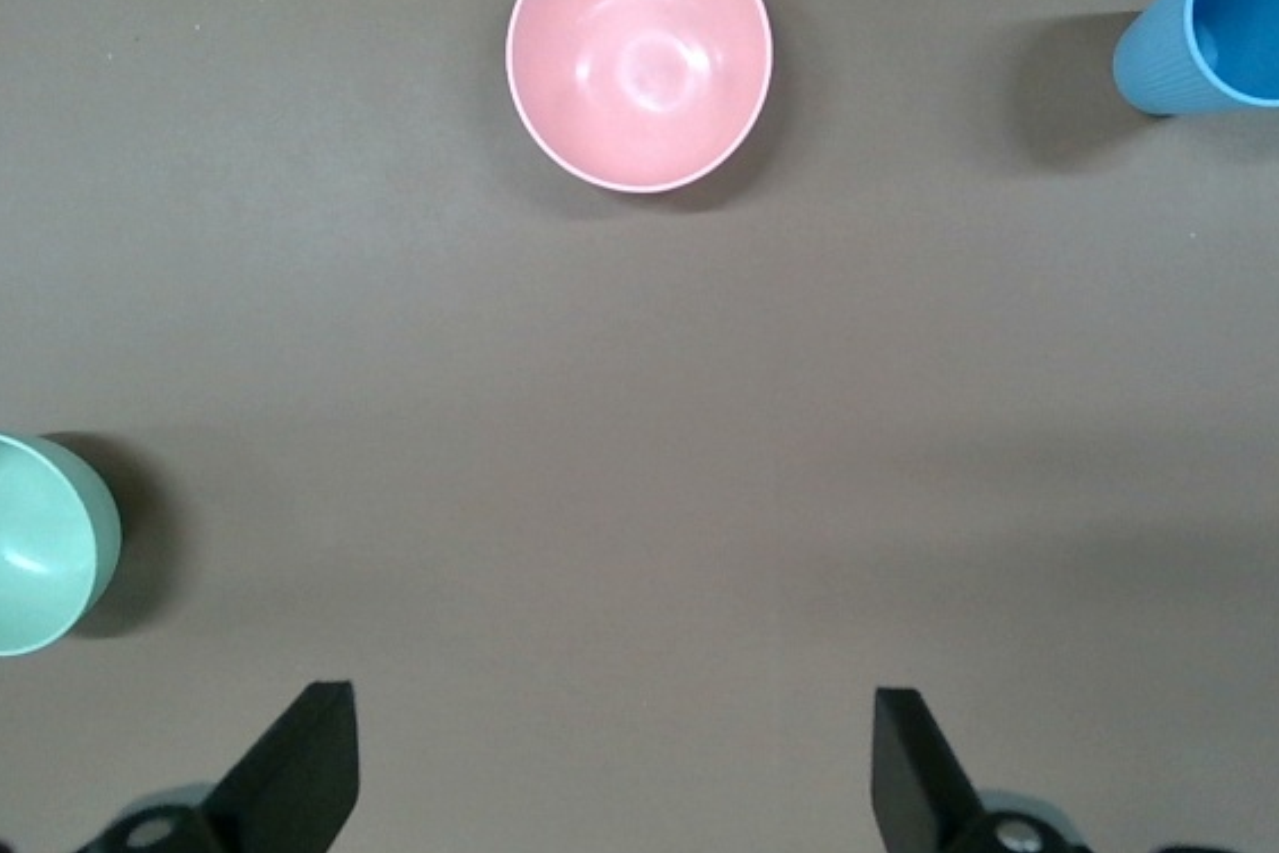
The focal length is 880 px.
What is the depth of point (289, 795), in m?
0.12
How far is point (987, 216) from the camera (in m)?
0.49
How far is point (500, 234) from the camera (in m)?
0.51
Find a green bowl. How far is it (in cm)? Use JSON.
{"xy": [32, 513], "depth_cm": 54.8}
